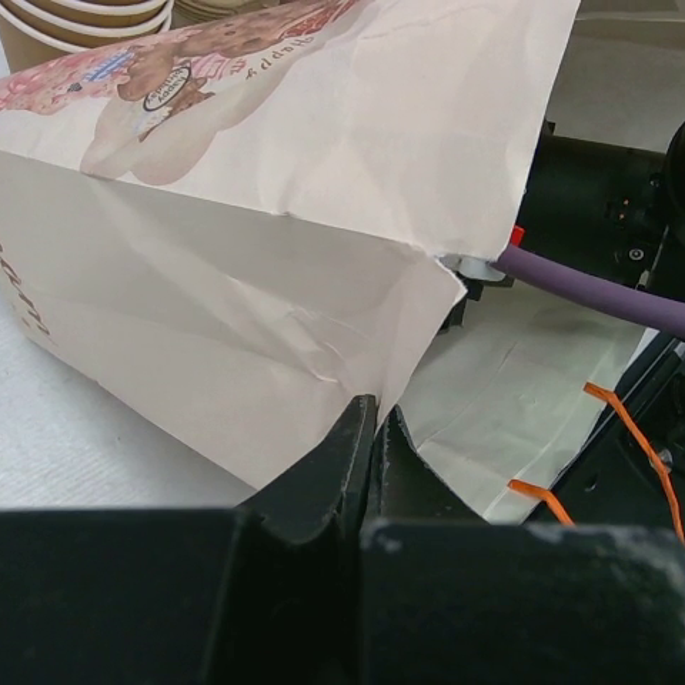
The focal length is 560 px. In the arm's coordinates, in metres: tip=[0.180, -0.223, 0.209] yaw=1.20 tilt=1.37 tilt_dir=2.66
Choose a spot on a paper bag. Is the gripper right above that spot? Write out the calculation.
Paper bag: at (371, 117)
Going straight down, the gripper lands at: (222, 520)
Error right in the picture ≈ -0.021 m, after correcting for the viewing angle (in raw pixels, the point is right of the landing spot)
Error up in the picture ≈ 0.062 m
Picture right, in the arm's axes = (cos(yaw), sin(yaw)) = (cos(1.20), sin(1.20)) = (0.362, 0.932)
Picture up, in the arm's axes = (-sin(yaw), cos(yaw)) = (-0.932, 0.362)
Move = error right × picture right + error up × picture up = -0.021 × (0.362, 0.932) + 0.062 × (-0.932, 0.362) = (-0.065, 0.003) m
Target = tip + move = (0.180, -0.223) + (-0.065, 0.003) = (0.115, -0.220) m
Distance to move = √((-0.065)² + 0.003²) = 0.065 m
Lined up (within 0.02 m)? 0.065 ≥ 0.02, so no
